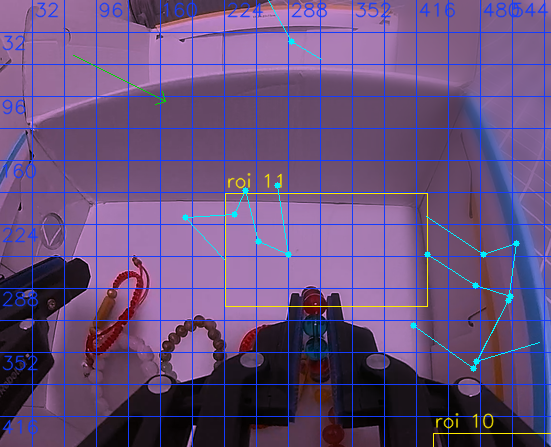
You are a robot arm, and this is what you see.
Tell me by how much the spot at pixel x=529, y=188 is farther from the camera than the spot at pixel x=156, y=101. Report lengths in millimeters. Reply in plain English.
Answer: 55 mm farther.
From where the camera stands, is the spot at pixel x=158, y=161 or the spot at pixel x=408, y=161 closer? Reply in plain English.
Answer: The spot at pixel x=408, y=161 sits closer.
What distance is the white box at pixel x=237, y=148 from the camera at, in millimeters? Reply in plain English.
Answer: Around 195 mm.
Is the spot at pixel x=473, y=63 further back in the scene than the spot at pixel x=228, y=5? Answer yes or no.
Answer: no
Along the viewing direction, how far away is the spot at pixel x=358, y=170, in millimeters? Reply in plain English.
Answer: Roughly 199 mm.
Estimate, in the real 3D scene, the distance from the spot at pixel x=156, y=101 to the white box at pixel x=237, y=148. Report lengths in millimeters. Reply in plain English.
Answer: That's roughly 65 mm.
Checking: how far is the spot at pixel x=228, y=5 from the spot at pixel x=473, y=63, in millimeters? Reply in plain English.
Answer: 742 mm or so.
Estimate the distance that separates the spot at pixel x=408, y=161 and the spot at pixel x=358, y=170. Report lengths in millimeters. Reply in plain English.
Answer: It's about 36 mm.
